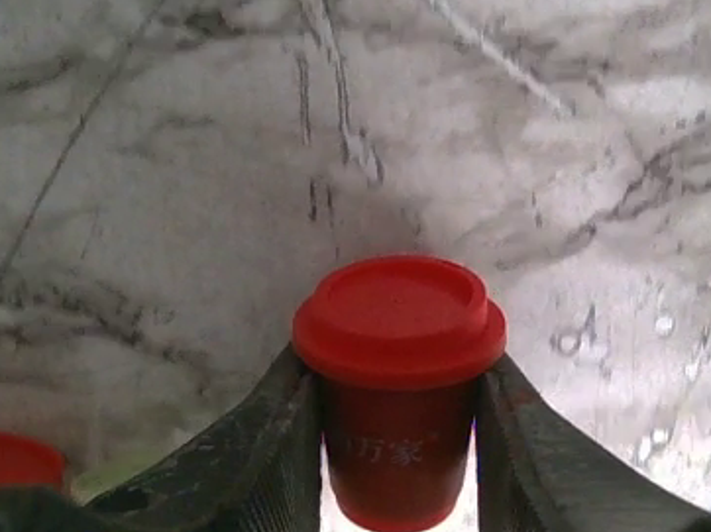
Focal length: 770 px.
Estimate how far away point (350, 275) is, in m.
0.14
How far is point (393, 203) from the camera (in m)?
0.15
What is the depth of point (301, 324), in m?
0.13
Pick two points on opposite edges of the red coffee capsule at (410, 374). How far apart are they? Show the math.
True size ≈ 4.9 cm
Endpoints: (378, 257), (448, 512)
Size in pixels = √((448 - 378)² + (512 - 257)²) = 264 px
